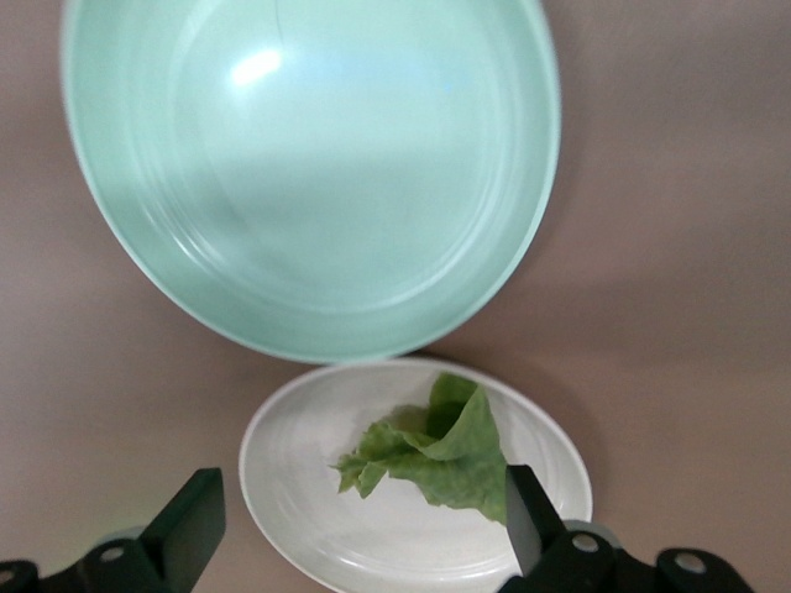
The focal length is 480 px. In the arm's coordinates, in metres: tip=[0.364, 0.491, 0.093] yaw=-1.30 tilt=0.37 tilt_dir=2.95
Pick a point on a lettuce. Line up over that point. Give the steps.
Lettuce: at (440, 447)
Going straight down, the gripper lands at: (399, 359)
Offset right in the image ≈ 0.022 m
Offset up in the image ≈ -0.048 m
Image right, in the arm's axes = (cos(yaw), sin(yaw)) = (cos(-1.30), sin(-1.30)) = (0.267, -0.964)
Image up, in the arm's axes = (-sin(yaw), cos(yaw)) = (0.964, 0.267)
Move = offset right · image right + offset up · image up = 0.022 · (0.267, -0.964) + (-0.048) · (0.964, 0.267) = (-0.040, -0.034) m
Target = tip + move = (0.364, 0.491) + (-0.040, -0.034) = (0.324, 0.457) m
Length of the move = √((-0.040)² + (-0.034)²) = 0.052 m
Lined up already (within 0.02 m)? 0.052 ≥ 0.02, so no
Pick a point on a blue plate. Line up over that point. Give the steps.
Blue plate: at (325, 173)
Going straight down, the gripper lands at: (399, 359)
Offset right in the image ≈ -0.033 m
Offset up in the image ≈ 0.085 m
Image right, in the arm's axes = (cos(yaw), sin(yaw)) = (cos(-1.30), sin(-1.30)) = (0.267, -0.964)
Image up, in the arm's axes = (-sin(yaw), cos(yaw)) = (0.964, 0.267)
Move = offset right · image right + offset up · image up = -0.033 · (0.267, -0.964) + 0.085 · (0.964, 0.267) = (0.073, 0.055) m
Target = tip + move = (0.364, 0.491) + (0.073, 0.055) = (0.437, 0.546) m
Length of the move = √(0.073² + 0.055²) = 0.091 m
Lined up already (within 0.02 m)? 0.091 ≥ 0.02, so no
